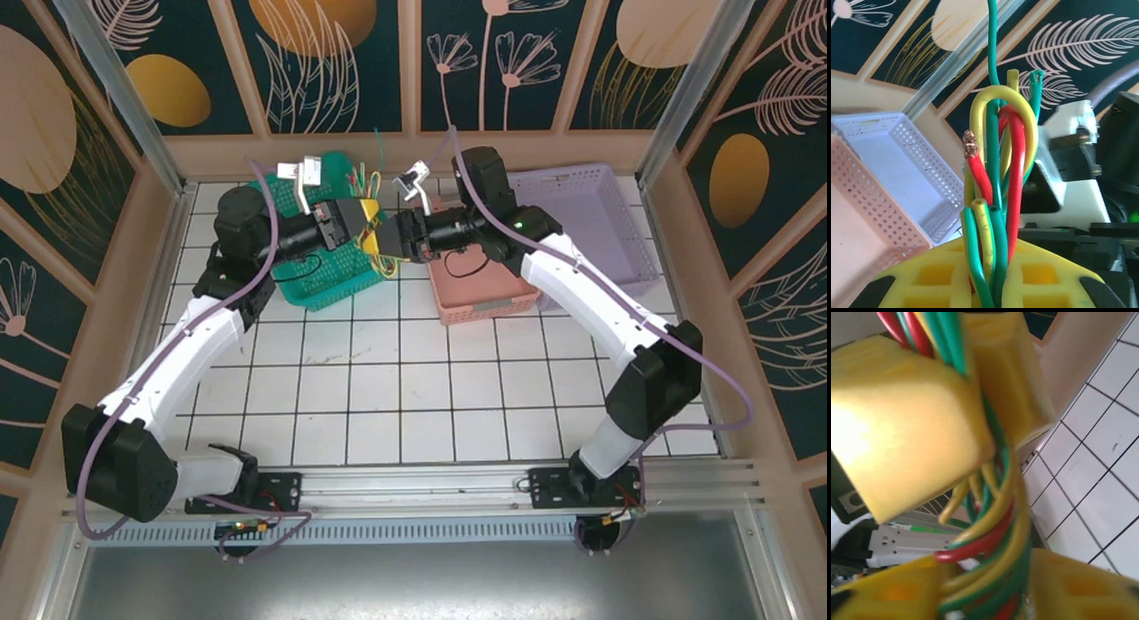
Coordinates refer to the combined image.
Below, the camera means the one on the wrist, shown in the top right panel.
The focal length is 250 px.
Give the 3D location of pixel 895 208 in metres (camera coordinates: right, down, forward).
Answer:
(-0.168, 0.103, 0.474)

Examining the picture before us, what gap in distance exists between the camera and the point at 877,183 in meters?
0.472

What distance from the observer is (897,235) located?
1.585 feet

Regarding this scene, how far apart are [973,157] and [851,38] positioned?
0.571m

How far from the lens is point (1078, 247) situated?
0.126 meters

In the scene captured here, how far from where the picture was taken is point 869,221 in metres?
0.489

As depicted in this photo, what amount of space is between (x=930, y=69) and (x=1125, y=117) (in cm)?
70.9

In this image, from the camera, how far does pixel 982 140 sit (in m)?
0.076

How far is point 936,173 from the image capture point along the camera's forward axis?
0.728 metres

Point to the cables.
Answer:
(997, 192)

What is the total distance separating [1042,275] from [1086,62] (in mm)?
724

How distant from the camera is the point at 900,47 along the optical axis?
2.057 feet

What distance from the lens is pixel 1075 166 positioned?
0.116 m

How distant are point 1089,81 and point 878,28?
539mm

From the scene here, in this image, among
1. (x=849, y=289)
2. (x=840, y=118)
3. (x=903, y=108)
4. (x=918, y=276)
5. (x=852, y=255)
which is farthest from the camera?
(x=903, y=108)

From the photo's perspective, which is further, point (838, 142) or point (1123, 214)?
point (838, 142)

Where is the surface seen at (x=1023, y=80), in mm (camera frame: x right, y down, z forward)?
(115, -219, 756)

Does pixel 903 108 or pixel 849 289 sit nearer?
pixel 849 289
